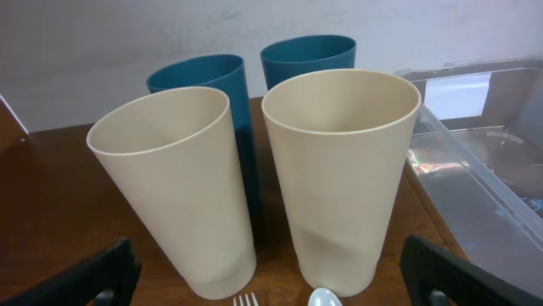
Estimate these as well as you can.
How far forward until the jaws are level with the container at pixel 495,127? 290 mm
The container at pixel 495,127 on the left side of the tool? no
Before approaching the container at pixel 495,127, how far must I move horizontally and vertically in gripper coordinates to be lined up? 312 mm right, 63 mm down
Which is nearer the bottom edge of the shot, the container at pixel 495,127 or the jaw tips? the jaw tips
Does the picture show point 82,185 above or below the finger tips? above
